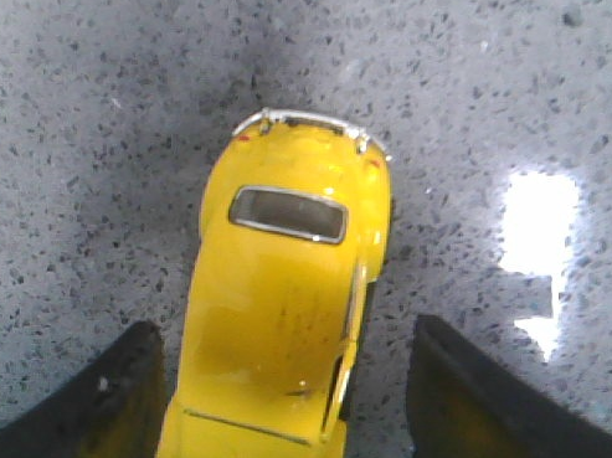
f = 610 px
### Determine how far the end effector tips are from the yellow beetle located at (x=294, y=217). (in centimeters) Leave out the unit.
3.8

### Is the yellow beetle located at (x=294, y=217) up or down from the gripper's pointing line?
up

